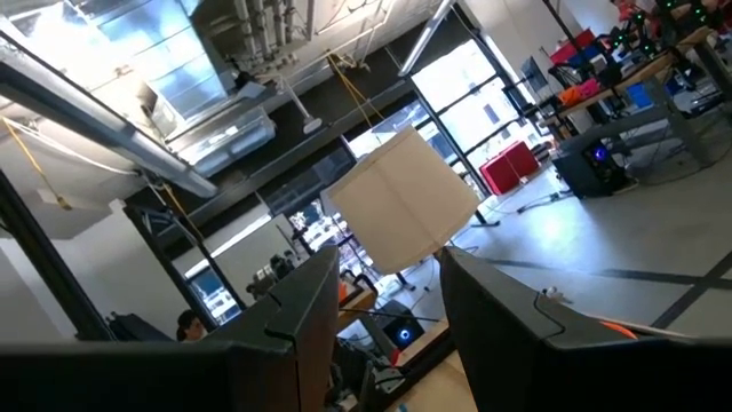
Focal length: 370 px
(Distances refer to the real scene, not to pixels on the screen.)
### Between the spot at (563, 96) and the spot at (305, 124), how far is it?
~286.6 cm

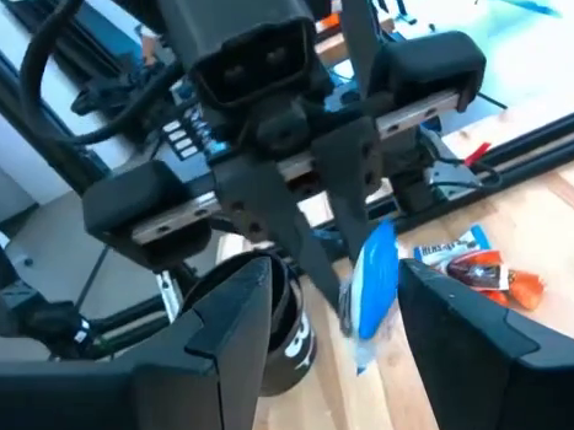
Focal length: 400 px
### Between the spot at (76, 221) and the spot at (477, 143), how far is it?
~394.5 cm

